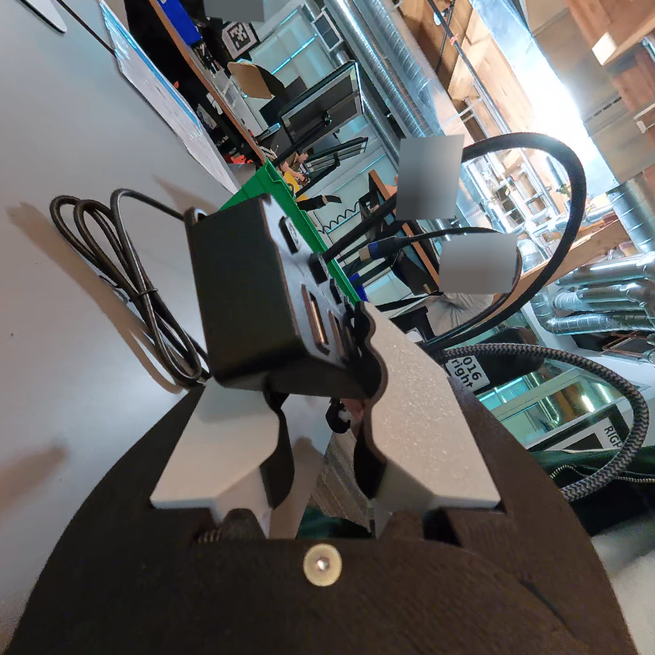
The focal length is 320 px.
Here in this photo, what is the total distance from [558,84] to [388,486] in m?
3.13

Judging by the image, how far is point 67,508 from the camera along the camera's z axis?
0.10m

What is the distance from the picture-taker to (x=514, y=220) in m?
4.47

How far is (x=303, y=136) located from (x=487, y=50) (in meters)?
4.04

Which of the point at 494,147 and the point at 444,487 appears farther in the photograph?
the point at 494,147

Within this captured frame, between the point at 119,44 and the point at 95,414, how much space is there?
63.8 cm

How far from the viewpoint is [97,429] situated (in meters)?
0.13

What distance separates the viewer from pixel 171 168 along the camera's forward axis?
40.3 cm

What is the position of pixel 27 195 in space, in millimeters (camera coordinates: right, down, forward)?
(-155, -67, 171)

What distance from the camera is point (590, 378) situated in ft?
11.21

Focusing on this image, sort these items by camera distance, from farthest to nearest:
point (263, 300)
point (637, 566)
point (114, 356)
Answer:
point (637, 566) → point (114, 356) → point (263, 300)

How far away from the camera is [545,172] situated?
3.75m

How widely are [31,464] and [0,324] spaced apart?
0.06 meters

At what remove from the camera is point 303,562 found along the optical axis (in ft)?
0.16

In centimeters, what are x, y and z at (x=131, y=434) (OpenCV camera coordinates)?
(-8.8, 4.9, 14.0)

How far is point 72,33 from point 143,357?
1.378 ft

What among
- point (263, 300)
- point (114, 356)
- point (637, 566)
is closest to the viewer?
point (263, 300)

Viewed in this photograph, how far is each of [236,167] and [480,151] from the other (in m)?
3.54

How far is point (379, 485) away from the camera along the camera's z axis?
0.07 m

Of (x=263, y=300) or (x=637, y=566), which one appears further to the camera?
(x=637, y=566)

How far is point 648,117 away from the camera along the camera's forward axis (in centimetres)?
256.6

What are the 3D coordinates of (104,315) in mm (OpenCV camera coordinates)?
(-116, -5, 168)

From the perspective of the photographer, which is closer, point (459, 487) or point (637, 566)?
point (459, 487)
